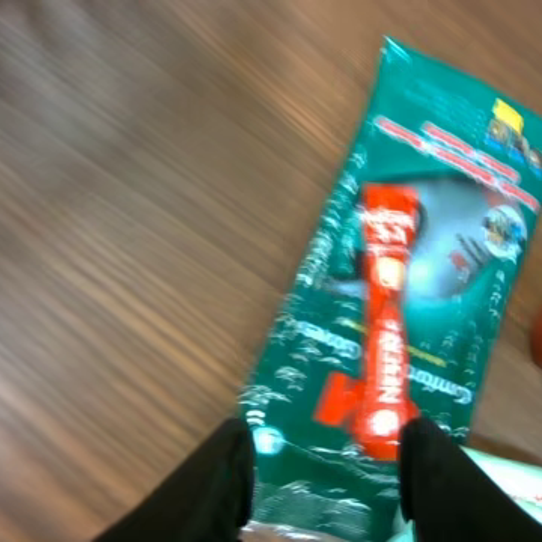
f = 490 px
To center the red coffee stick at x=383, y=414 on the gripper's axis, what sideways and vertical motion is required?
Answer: 2.8 centimeters to the right and 11.7 centimeters down
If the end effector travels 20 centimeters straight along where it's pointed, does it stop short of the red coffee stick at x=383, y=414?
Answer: Nope
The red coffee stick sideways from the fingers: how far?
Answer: 2.8 centimeters to the right
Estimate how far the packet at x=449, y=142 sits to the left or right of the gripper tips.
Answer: 7.2 centimeters to the right
